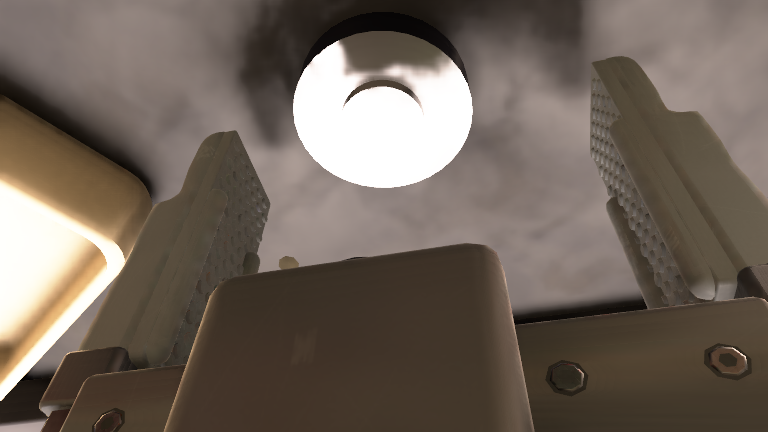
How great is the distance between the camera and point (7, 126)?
0.544 ft

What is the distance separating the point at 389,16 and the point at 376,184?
0.05m

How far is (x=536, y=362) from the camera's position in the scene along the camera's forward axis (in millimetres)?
69

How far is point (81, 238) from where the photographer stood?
0.684 feet

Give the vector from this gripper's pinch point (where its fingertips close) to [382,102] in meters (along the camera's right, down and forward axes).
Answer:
(-0.009, -0.010, -0.002)

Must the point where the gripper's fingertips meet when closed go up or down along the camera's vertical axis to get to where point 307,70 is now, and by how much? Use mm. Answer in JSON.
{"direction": "up", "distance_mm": 19}

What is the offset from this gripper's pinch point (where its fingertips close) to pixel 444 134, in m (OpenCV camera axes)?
(0.010, -0.003, 0.009)

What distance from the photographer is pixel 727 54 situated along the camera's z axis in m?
0.16

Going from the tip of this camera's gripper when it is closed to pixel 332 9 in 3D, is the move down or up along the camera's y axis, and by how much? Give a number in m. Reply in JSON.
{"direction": "up", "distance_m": 0.036}

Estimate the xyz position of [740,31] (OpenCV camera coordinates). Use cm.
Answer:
(10.0, -5.2, 15.7)

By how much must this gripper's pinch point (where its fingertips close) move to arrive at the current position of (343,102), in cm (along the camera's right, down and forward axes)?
(-2.0, -1.1, 0.3)

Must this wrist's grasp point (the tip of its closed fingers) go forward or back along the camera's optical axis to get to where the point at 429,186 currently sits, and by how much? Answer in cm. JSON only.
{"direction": "forward", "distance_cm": 3.9}

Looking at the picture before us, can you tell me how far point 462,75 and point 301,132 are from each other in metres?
0.05

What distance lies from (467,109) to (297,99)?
0.05 meters

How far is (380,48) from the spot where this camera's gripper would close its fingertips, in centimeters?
2.6

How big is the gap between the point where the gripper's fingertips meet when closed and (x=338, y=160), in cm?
2.8

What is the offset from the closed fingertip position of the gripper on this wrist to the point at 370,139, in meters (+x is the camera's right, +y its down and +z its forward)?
(-0.012, -0.001, 0.006)

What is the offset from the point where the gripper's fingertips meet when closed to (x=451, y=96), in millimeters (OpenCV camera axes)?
(11, -12, 1)

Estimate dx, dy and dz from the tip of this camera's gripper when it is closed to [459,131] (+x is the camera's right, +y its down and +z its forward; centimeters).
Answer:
(1.4, -0.4, 0.9)

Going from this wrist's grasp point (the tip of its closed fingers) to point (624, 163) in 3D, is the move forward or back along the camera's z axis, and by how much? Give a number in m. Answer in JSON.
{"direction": "back", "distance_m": 0.043}
